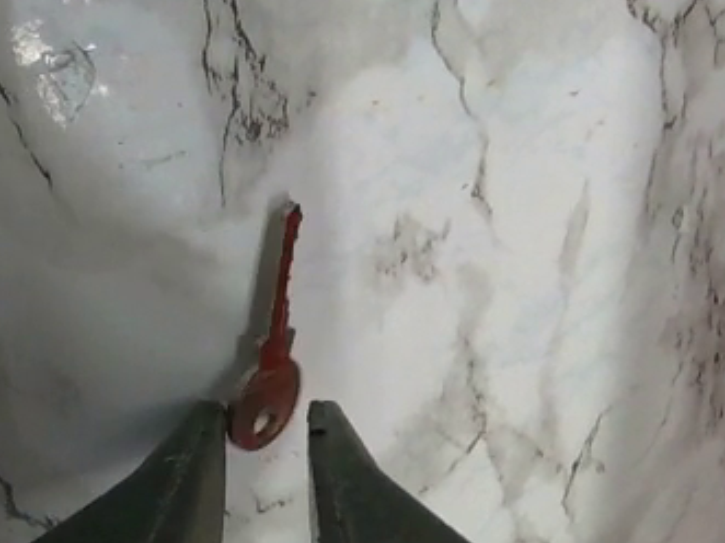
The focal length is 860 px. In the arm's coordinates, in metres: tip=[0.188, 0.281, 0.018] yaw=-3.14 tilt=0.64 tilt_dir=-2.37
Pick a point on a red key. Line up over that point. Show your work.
Red key: at (274, 340)
Going straight down, the gripper lands at: (248, 401)
Offset right in the picture: about 0.005 m
Offset up in the picture: about 0.012 m
Picture right, in the arm's axes = (cos(yaw), sin(yaw)) = (cos(-3.14), sin(-3.14)) = (-1.000, -0.002)
Picture up, in the arm's axes = (-sin(yaw), cos(yaw)) = (0.002, -1.000)
Move = offset right * picture right + offset up * picture up = 0.005 * (-1.000, -0.002) + 0.012 * (0.002, -1.000) = (-0.005, -0.012) m
Goal = tip + move = (0.188, 0.281) + (-0.005, -0.012) = (0.183, 0.269) m
Distance to move = sqrt((-0.005)^2 + (-0.012)^2) = 0.013 m
Lined up to begin with (within 0.02 m)? 0.013 < 0.02, so yes
